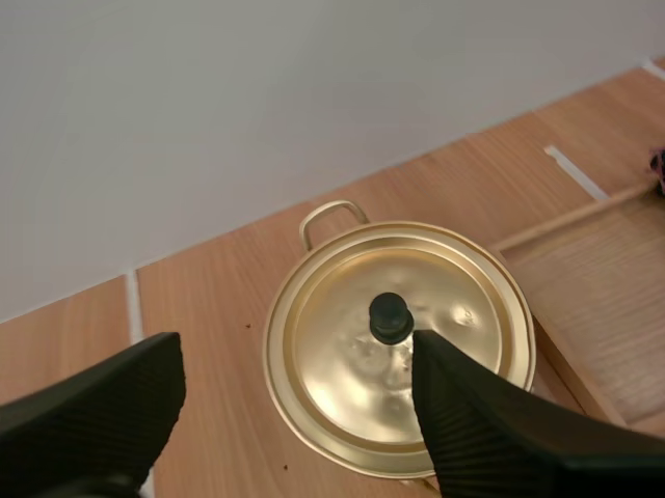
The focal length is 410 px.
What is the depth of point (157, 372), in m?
0.10
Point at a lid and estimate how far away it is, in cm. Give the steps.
Location: (456, 302)
Opposite edges: (293, 432), (491, 255)
Apparent size = √((491 - 293)² + (432 - 255)²) = 266 px
Real size ≈ 16.9 cm
Distance from the camera = focal length × real size / apparent size = 410 × 16.9 / 266 = 26.0 cm
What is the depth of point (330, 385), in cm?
24.7
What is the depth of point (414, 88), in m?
0.37
